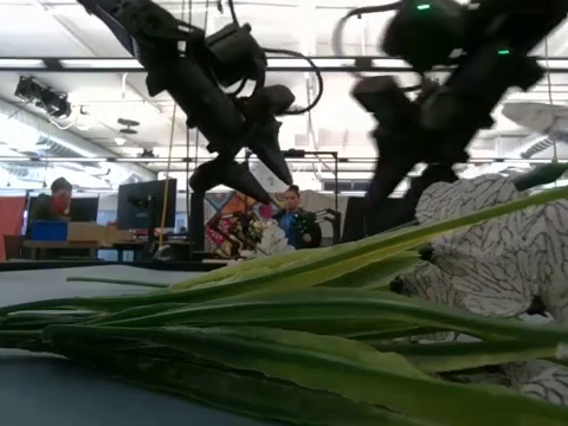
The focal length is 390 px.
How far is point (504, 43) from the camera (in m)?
0.353
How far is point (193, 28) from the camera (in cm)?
47.2
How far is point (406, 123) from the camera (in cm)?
32.7
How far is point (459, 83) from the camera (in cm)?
35.1
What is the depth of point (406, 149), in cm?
32.6
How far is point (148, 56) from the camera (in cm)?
47.9
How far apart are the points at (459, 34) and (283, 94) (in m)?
0.196
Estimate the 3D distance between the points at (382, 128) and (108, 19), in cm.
36.9
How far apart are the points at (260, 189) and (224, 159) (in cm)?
6.3
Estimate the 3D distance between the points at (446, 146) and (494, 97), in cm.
5.8
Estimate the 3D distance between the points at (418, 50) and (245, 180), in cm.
26.3
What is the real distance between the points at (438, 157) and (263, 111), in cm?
19.5
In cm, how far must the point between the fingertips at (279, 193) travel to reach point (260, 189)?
3.1
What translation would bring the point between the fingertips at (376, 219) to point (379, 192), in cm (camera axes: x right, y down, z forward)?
-0.1, -2.4, -2.0
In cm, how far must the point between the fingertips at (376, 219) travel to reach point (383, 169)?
4.7
